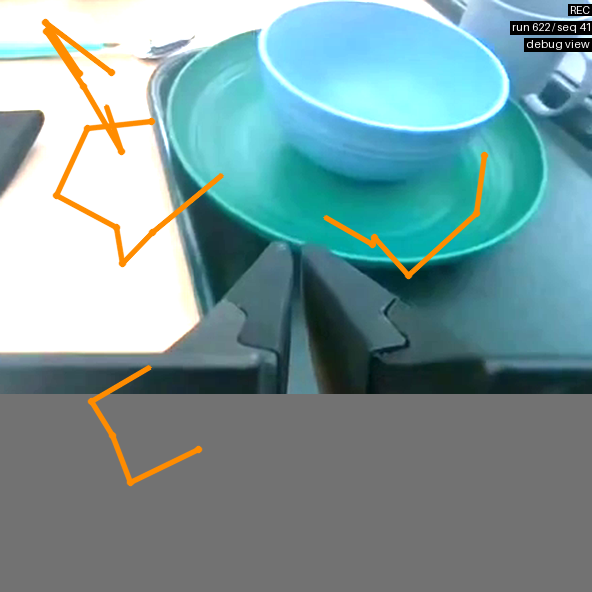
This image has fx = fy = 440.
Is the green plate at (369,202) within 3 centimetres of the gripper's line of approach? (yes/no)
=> No.
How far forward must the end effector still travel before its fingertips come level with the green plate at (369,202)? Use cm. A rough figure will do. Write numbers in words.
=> Seventeen centimetres.
